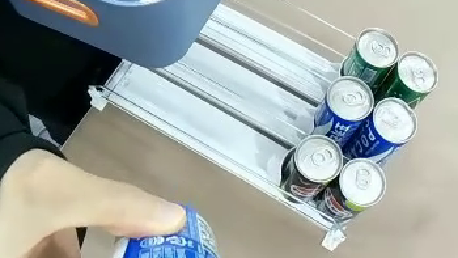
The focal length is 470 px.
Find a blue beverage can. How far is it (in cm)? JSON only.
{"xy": [346, 105], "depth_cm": 47.1}
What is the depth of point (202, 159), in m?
0.614
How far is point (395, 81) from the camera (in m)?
0.483
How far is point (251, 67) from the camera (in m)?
0.637
